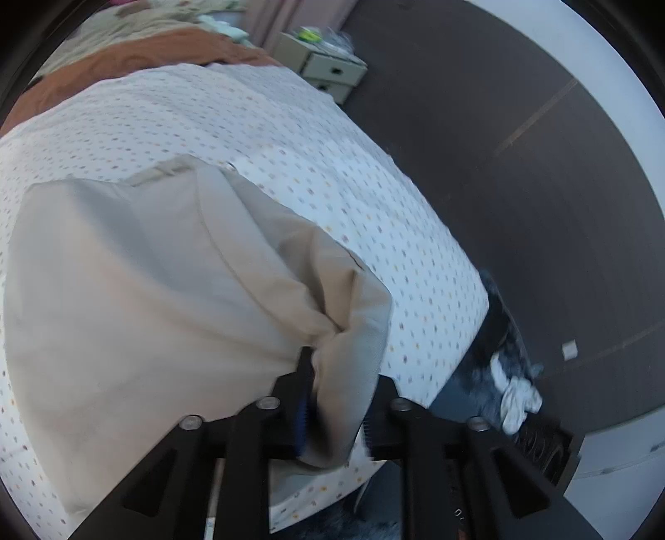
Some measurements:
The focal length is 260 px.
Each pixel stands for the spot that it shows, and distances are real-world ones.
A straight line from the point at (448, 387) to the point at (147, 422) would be 35.5 in long.
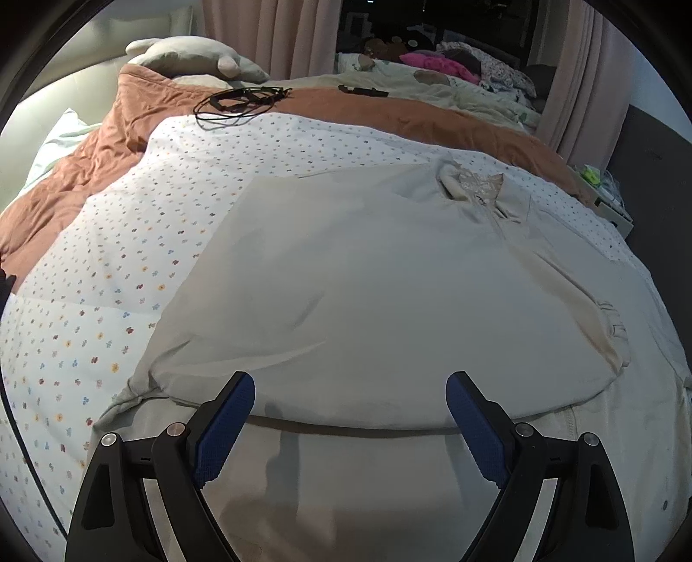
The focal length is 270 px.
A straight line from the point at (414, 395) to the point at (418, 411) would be 0.4 in long.
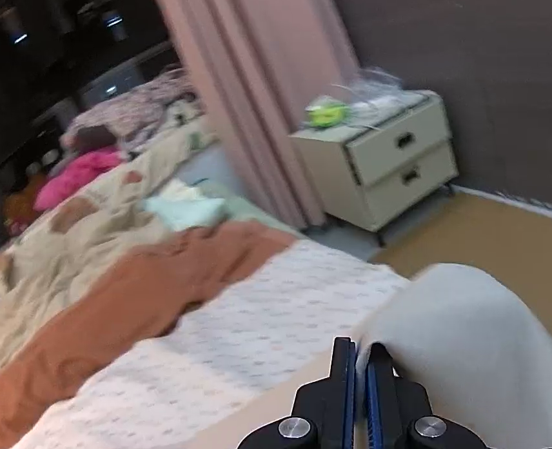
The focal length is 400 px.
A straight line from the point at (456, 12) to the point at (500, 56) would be 8.1 in long.
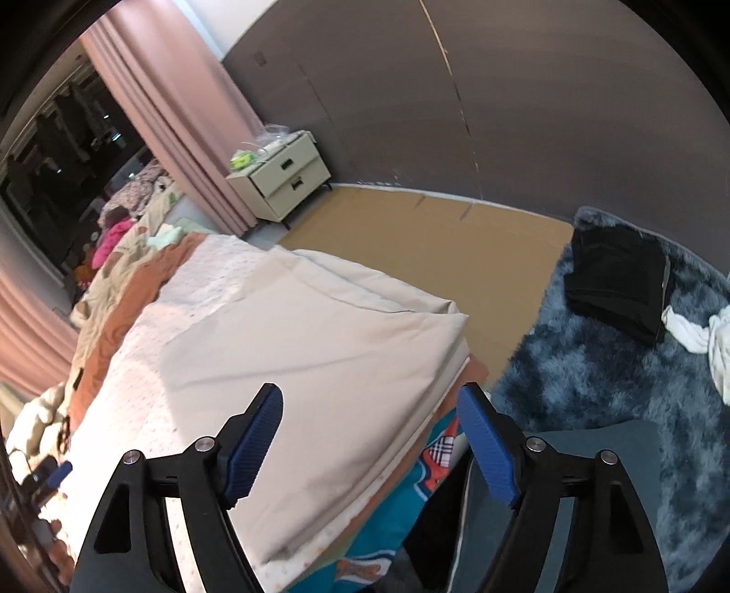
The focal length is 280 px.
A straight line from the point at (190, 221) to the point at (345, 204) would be 32.5 in long.
